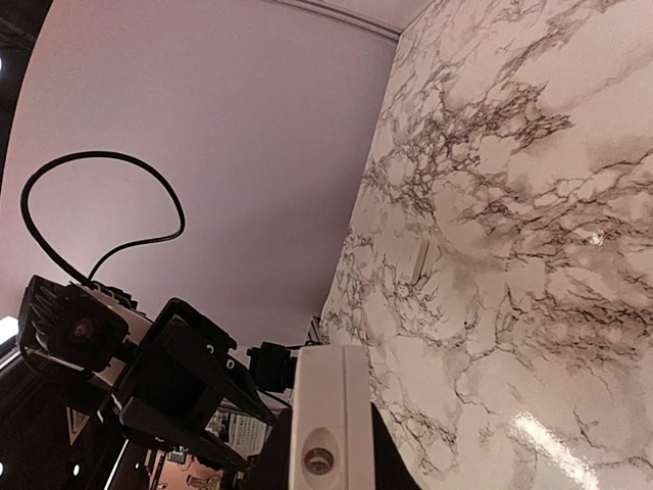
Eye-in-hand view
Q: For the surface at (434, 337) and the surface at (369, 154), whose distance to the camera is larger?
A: The surface at (369, 154)
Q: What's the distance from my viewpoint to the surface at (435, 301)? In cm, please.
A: 34.4 cm
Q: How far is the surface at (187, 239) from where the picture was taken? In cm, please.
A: 76.9 cm
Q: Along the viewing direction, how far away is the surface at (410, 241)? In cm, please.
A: 43.8 cm
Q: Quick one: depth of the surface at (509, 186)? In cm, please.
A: 26.6 cm
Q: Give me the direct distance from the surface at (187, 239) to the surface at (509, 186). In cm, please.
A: 68.5 cm
